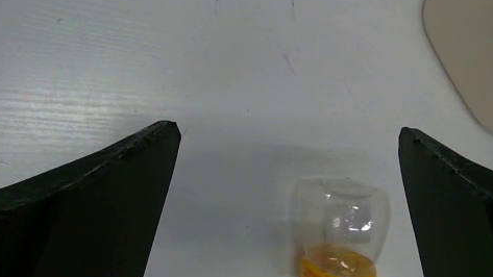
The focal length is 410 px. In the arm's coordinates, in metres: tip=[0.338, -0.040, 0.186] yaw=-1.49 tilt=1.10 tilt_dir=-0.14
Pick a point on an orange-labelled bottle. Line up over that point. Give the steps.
Orange-labelled bottle: at (339, 261)
Spot straight below the gripper: (203, 145)
Offset right in the image ~ 0.100 m
Offset up in the image ~ -0.086 m
Image right, in the arm's axes = (cos(yaw), sin(yaw)) = (cos(-1.49), sin(-1.49)) = (0.081, -0.997)
Image up, in the arm's axes = (-sin(yaw), cos(yaw)) = (0.997, 0.081)
Move = offset right * image right + offset up * image up = 0.100 * (0.081, -0.997) + (-0.086) * (0.997, 0.081) = (-0.078, -0.107) m
Goal = tip + move = (0.338, -0.040) + (-0.078, -0.107) = (0.260, -0.147) m
Distance to move = sqrt((-0.078)**2 + (-0.107)**2) = 0.132 m
Lined up already (within 0.02 m)? 0.132 >= 0.02, so no
